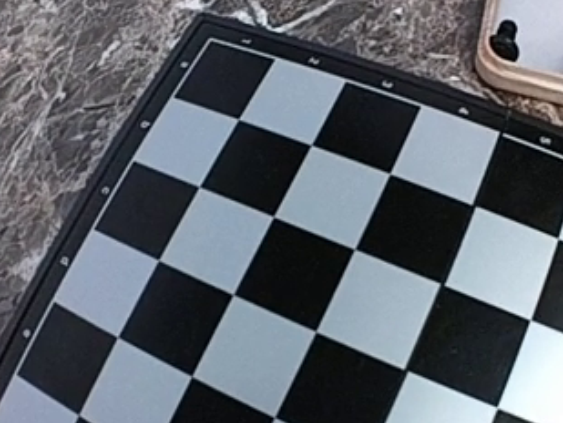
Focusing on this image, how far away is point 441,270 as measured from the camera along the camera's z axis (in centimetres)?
20.6

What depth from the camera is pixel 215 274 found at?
0.219 metres

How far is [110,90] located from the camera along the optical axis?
0.282m

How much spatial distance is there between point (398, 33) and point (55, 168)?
0.165 m

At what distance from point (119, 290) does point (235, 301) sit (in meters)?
0.045

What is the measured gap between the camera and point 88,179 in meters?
0.245

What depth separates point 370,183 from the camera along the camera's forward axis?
22.4cm

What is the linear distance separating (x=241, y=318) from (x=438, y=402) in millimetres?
72

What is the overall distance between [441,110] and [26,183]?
0.183m

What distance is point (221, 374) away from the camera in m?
0.204

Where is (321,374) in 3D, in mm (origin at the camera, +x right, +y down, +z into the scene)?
(13, 53, 199)

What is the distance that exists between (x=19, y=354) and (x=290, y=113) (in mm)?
139

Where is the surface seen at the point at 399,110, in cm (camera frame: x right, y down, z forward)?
(4.5, -3.9, 23.4)

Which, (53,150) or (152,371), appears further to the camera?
(53,150)

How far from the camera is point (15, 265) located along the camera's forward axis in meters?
0.254

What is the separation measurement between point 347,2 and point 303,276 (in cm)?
13.9

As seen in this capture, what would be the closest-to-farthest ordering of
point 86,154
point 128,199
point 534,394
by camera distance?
1. point 534,394
2. point 128,199
3. point 86,154

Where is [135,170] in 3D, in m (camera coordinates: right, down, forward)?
(-0.057, -0.016, 0.242)

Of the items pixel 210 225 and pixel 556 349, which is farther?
pixel 210 225

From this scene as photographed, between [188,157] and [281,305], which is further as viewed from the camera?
[188,157]

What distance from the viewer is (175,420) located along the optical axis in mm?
201

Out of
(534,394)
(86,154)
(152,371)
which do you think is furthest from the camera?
(86,154)

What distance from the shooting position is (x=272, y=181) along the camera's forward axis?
230mm
